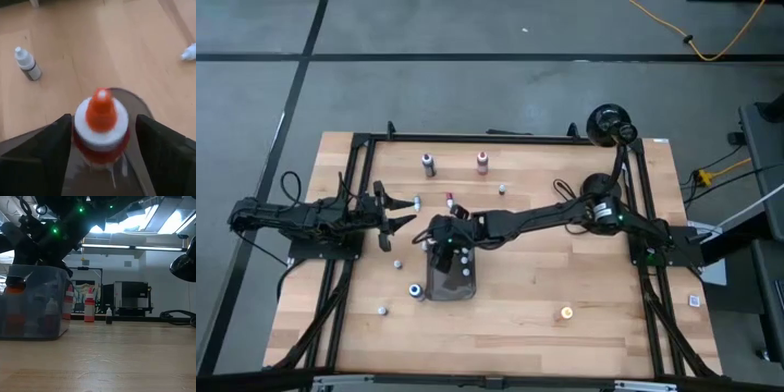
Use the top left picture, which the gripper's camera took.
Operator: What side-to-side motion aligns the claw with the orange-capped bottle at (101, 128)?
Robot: left 4 millimeters
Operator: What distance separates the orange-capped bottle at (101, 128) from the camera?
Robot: 84 millimeters
